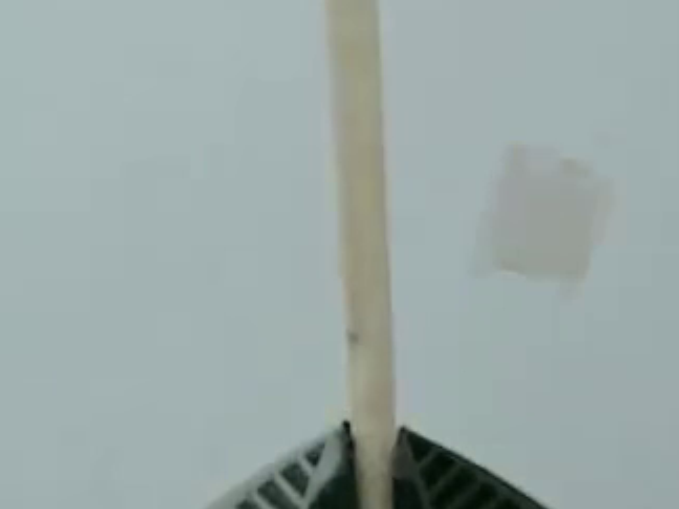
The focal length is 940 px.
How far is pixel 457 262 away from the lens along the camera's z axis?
1.444 ft

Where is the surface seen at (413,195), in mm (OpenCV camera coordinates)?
(34, -27, 436)

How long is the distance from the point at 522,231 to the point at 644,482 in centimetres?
14.2

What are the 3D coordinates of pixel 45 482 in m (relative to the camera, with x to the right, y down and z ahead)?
(-0.125, 0.098, 0.422)

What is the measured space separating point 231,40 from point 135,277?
0.11m

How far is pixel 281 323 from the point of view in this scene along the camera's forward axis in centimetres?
43.4

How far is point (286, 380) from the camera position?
43.5 centimetres

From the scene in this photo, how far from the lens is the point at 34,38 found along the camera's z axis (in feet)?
1.35

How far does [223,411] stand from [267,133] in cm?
12.6

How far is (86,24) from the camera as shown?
0.41 m

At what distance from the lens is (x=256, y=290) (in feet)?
1.41

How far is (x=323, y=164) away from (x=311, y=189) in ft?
0.04

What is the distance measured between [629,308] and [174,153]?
224mm

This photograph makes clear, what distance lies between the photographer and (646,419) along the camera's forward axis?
1.489ft

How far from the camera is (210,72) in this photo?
421 mm

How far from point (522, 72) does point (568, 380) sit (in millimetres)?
149

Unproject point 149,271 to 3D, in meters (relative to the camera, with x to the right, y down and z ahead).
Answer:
(-0.081, 0.007, 0.423)

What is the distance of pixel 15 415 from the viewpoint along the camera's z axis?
1.370 ft
